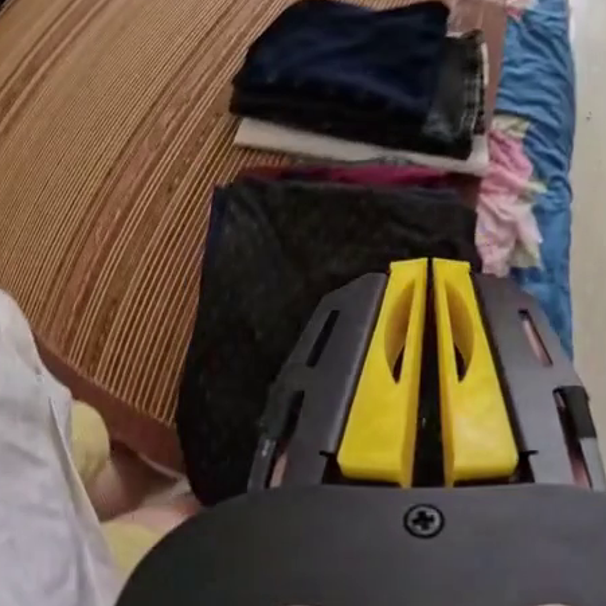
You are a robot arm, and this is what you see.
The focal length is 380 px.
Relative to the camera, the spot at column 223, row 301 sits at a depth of 489 millimetres.
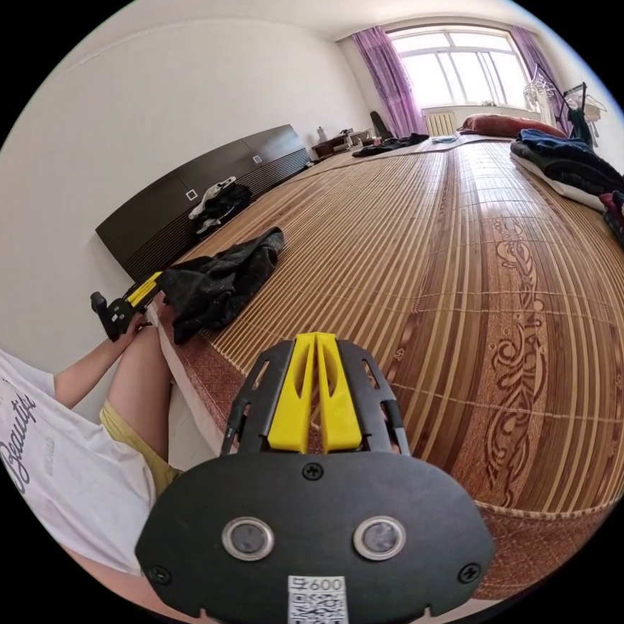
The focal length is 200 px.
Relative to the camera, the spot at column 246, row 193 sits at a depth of 1230 millimetres.
